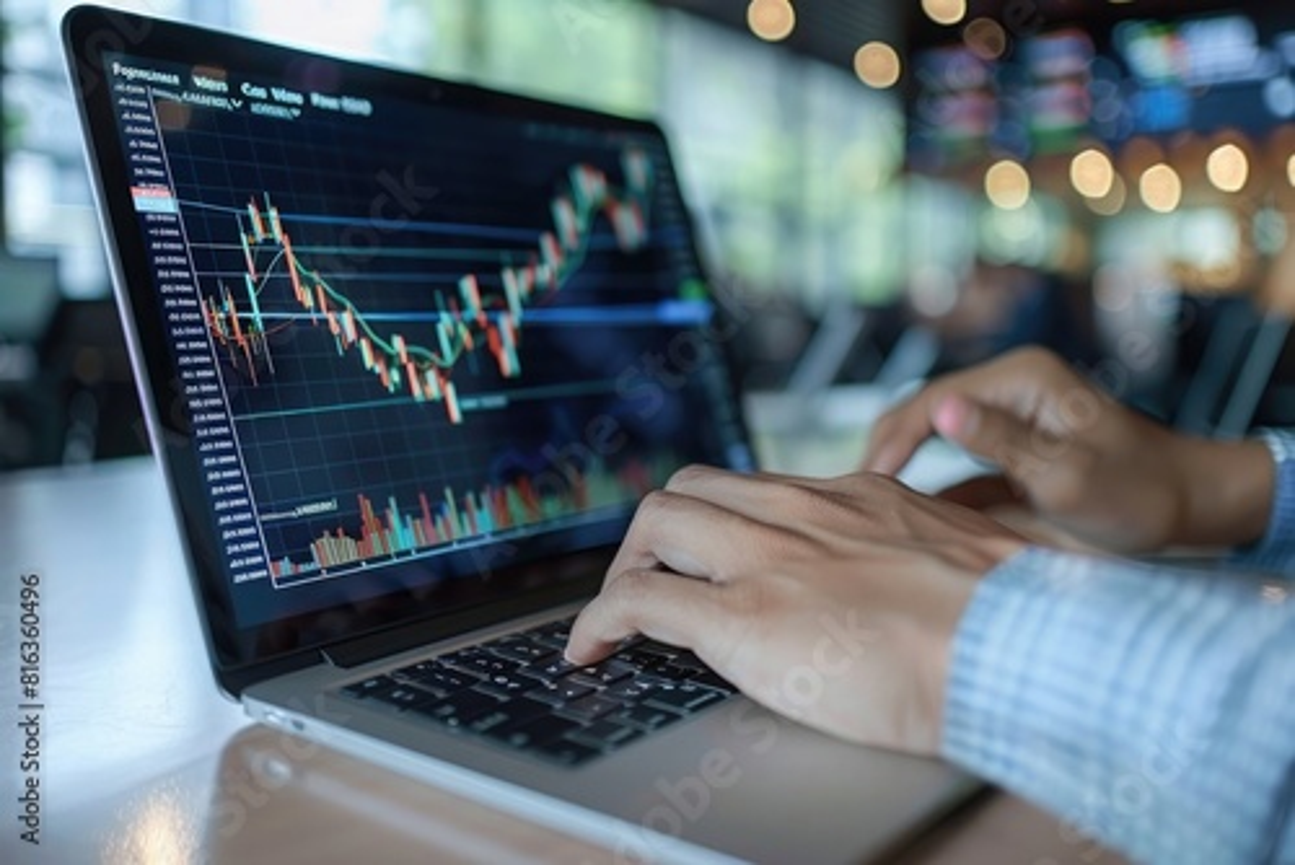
**Question:** What depth would a depth sensor at the camera report for the laptop keyboard? Measure in centimeters. A rough figure will do. Reply in plain English.
**Answer:** Roughly 86 centimetres from the viewpoint.

